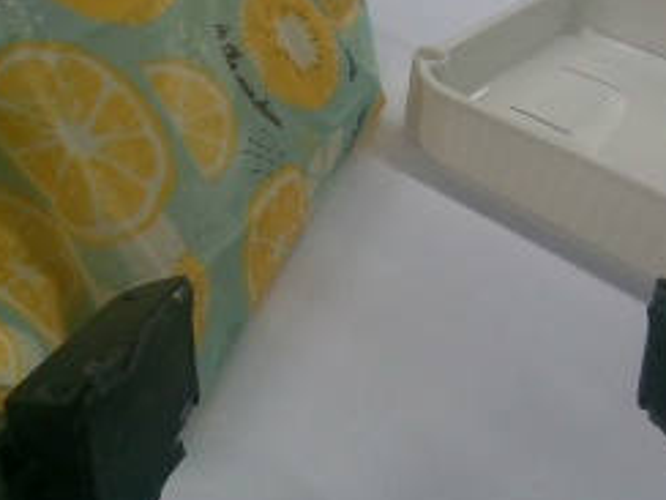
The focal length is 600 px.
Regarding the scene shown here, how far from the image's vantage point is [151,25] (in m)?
0.158

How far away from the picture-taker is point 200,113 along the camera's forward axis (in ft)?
0.536

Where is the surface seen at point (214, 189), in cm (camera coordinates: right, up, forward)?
(-3.2, 1.6, 16.4)

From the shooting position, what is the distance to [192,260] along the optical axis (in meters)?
0.157

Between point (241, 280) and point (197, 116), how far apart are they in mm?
46

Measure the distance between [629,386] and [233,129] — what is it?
0.154m

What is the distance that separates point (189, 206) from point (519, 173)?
0.143 metres

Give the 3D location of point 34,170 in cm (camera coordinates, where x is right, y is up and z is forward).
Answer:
(-6.9, 1.8, 14.3)

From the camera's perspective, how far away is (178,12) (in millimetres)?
163

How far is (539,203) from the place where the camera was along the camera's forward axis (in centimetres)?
24.2

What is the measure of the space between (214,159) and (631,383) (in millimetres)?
155

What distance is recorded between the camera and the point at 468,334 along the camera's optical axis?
0.208 m

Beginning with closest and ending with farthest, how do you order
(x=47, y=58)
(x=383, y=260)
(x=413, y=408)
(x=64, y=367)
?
(x=64, y=367) → (x=47, y=58) → (x=413, y=408) → (x=383, y=260)

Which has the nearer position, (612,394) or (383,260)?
(612,394)

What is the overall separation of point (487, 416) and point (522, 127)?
11.4cm

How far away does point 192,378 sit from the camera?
9.4 cm

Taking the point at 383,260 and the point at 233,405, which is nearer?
the point at 233,405

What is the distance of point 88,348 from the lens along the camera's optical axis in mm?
75

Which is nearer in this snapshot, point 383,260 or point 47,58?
point 47,58

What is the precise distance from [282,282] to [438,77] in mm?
117

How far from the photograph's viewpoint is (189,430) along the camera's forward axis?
0.586 feet

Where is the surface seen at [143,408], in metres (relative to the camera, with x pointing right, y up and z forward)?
(-0.025, -0.021, 0.078)

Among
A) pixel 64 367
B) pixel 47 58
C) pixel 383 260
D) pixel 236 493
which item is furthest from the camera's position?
pixel 383 260
